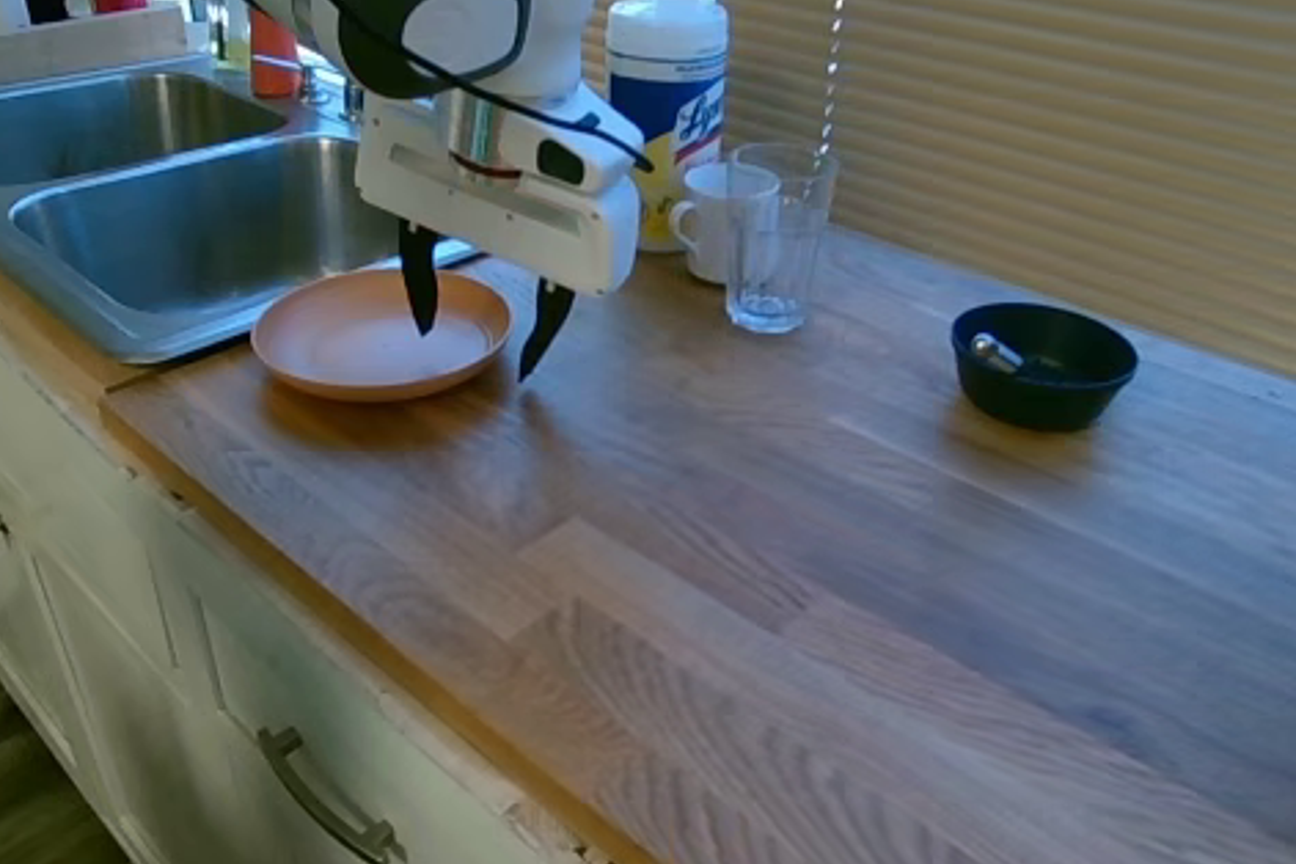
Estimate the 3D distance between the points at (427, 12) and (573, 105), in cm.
14.0
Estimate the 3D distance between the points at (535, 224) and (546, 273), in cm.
3.4
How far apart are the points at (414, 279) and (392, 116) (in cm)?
12.0
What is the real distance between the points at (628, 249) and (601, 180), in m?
0.062
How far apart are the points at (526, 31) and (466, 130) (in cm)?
8.3
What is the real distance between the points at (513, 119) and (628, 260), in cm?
11.6
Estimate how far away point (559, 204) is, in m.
0.674
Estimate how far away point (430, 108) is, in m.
0.696
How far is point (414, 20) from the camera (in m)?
0.532
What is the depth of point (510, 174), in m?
0.669
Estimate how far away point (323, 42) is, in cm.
55.4
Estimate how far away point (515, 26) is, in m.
0.570
